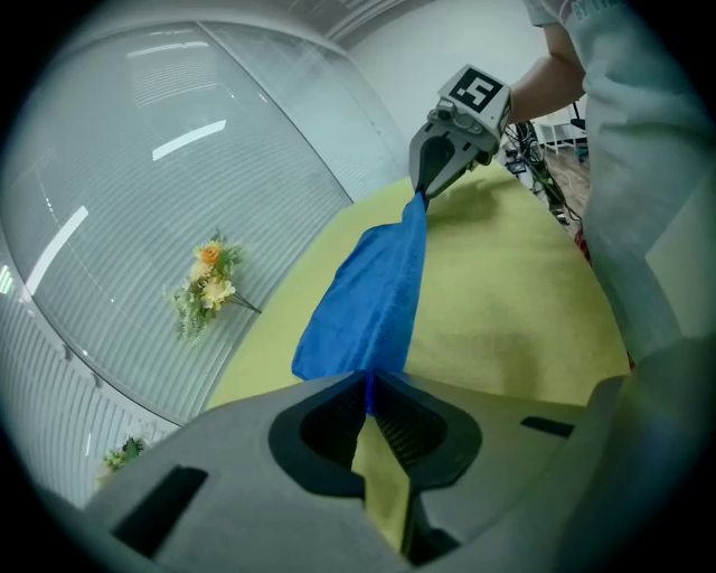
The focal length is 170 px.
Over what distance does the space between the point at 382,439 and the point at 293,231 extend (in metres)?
0.63

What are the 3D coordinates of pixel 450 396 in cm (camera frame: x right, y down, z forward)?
(4.0, 5.0, 6.4)

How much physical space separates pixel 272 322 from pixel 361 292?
0.24 meters

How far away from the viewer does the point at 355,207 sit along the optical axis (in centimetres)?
63.7

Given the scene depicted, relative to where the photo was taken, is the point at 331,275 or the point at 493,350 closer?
the point at 493,350

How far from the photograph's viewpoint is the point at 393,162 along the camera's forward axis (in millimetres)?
1403

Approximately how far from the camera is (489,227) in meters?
0.17

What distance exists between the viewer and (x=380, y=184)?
3.692 feet

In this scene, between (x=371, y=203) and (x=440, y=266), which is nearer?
(x=440, y=266)

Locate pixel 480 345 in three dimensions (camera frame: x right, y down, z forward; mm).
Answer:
(87, 44, 107)

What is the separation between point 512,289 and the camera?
0.379ft

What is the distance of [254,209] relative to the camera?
1.526 feet

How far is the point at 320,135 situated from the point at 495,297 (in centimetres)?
104.3

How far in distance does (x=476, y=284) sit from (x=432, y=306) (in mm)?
46

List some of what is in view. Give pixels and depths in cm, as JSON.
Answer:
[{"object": "towel", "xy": [375, 291], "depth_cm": 21.2}]

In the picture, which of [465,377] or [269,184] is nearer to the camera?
[465,377]

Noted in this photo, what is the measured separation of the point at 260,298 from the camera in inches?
18.13

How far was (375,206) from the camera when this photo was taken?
1.596 ft
